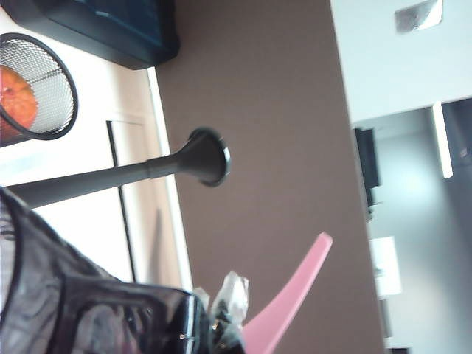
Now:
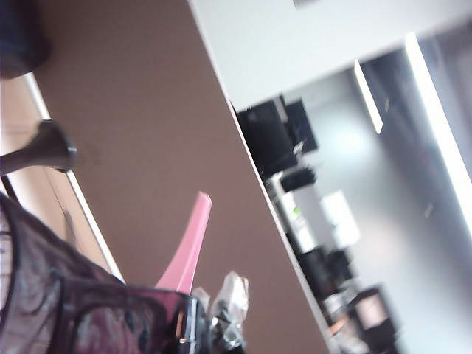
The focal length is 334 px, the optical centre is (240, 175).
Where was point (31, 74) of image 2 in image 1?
[153, 69]
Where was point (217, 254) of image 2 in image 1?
hidden
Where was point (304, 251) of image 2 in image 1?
hidden
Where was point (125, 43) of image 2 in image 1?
[257, 54]
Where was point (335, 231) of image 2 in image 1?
[378, 276]
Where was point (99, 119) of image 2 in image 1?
[211, 124]
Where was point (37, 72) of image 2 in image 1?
[160, 68]
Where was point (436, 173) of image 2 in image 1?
out of view
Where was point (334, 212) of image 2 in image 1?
[382, 256]
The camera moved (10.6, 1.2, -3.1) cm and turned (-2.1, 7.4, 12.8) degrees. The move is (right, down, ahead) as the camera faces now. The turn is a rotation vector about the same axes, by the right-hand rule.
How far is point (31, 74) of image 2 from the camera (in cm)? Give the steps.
Match in image 1: (153, 69)
Lens distortion: small
With the camera's turn undone = (153, 69) rotated by (2.1, -7.4, -12.8) degrees = (80, 78)
Shift in x = 80 - 31 = 49 px
Pixels from centre = 80 - 240 = -160 px
Depth = (focal length × move right - pixels from centre × move ahead) / shift = (334 × 10.6 - (-160) × (-3.1)) / 49 = (3540.4 - 496) / 49 = 3044.4 / 49 = 62.1 cm
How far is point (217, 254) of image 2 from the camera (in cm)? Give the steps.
Match in image 1: hidden, so can't triangulate
Estimated depth ≈ 59.7 cm
